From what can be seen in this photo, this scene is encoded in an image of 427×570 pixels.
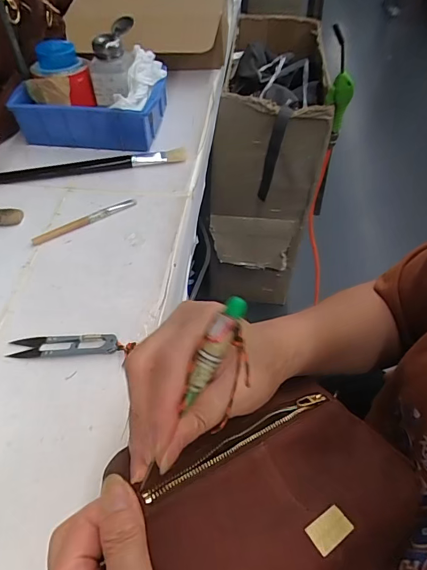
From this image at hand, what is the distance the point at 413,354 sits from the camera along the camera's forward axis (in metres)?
0.303

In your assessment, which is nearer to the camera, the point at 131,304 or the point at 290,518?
the point at 290,518

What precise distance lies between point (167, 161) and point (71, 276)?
0.714 ft

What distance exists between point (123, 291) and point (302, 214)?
0.711 metres

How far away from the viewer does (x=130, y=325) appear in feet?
1.280

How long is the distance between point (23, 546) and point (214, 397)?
0.193 m

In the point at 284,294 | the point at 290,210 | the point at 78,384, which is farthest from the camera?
the point at 284,294

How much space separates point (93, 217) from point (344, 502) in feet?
1.288

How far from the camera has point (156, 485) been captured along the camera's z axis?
0.719ft

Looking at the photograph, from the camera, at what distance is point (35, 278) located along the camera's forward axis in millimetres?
433

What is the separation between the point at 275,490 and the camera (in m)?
0.232

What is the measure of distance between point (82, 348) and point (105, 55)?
1.362ft

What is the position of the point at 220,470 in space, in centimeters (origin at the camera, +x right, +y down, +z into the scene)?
(0.4, 10.7, 23.3)

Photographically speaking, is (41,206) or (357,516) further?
(41,206)

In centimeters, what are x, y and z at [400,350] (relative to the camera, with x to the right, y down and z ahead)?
(17.9, 6.3, 38.5)

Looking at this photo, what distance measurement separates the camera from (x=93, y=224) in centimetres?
48.4

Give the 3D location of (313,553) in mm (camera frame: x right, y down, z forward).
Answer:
(53, 141, 211)

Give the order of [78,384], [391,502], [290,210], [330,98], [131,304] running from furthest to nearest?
[290,210] → [330,98] → [131,304] → [78,384] → [391,502]

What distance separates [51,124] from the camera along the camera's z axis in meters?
0.557

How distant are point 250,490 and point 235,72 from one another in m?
1.047

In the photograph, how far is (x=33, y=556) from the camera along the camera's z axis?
27.9cm

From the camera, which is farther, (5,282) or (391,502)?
(5,282)

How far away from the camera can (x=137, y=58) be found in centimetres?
56.6
